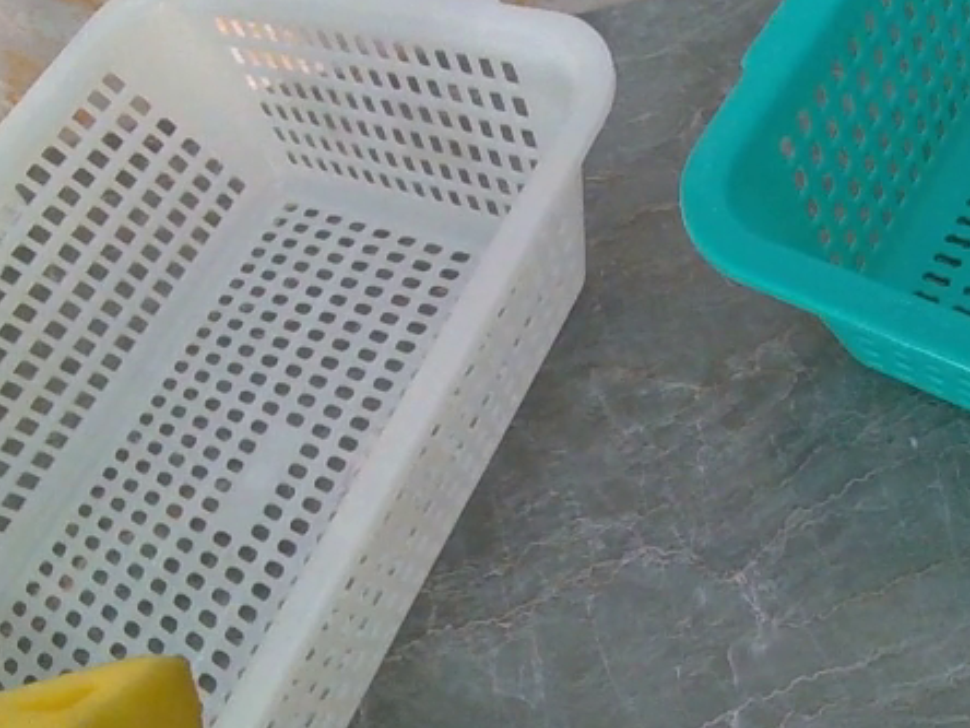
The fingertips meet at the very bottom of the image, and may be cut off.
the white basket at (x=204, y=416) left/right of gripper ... Left.
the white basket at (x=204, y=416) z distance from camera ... 382 mm.
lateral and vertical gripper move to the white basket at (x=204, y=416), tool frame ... Left 175 mm and down 111 mm.
